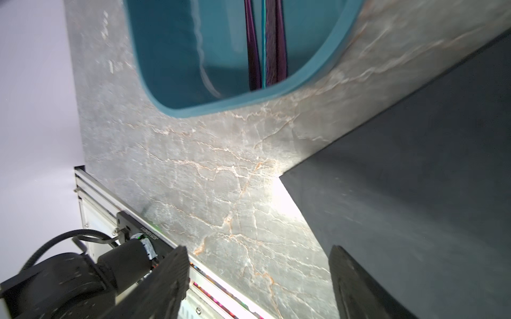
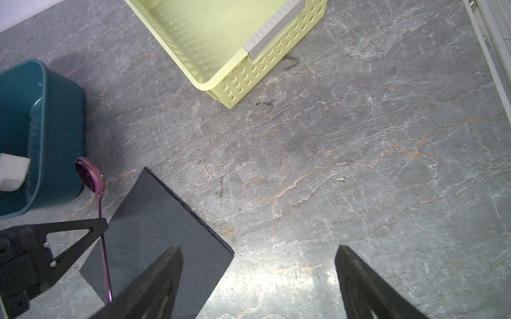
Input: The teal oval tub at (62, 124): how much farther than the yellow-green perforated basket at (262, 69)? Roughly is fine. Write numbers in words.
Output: Four centimetres
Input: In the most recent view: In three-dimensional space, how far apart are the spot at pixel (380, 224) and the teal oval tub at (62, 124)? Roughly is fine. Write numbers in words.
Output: Forty-nine centimetres
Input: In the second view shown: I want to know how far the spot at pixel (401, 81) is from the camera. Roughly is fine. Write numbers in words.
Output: Twenty-three centimetres
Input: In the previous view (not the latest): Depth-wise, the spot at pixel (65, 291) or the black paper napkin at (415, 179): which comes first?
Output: The black paper napkin at (415, 179)
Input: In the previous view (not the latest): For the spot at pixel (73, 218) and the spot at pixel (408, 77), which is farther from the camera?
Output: The spot at pixel (73, 218)
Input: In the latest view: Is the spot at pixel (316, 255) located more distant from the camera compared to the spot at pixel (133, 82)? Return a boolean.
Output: False
